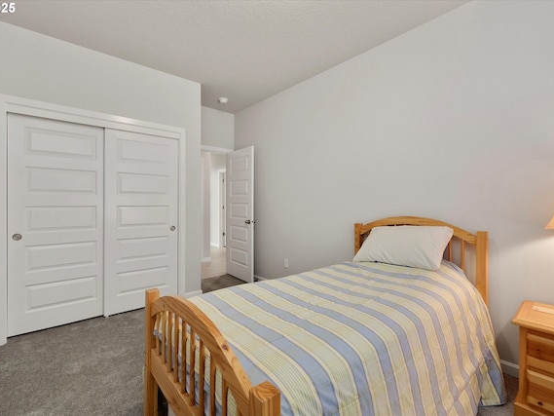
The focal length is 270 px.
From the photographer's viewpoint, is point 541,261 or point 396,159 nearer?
point 541,261

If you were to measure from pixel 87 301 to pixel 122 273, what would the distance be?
390 mm

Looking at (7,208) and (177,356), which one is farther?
(7,208)

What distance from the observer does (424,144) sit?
7.62ft

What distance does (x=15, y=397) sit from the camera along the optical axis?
1.71 metres

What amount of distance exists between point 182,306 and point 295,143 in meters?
2.78

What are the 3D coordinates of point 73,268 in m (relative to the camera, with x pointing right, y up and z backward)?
(-1.99, -0.59, -2.72)

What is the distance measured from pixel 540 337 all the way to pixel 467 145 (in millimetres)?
1346

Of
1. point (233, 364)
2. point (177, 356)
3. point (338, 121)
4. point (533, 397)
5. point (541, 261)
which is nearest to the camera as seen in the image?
point (233, 364)

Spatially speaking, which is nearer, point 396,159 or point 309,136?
point 396,159

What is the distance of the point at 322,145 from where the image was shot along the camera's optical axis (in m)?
3.18

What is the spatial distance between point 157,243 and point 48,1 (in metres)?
2.28

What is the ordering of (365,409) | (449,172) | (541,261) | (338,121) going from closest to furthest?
(365,409) → (541,261) → (449,172) → (338,121)

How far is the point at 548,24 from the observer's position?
5.68 ft

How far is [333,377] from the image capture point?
921mm

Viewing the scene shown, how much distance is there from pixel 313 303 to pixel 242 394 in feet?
2.55

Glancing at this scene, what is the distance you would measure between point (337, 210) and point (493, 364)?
180 cm

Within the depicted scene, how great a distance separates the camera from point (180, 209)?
3.34 metres

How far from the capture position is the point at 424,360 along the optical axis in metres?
1.24

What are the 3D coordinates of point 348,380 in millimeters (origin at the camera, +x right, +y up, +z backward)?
(250, -603, -950)

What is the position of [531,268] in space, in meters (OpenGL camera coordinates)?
(1.72, -0.41, -1.82)

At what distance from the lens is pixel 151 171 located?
316cm

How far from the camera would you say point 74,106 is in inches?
105
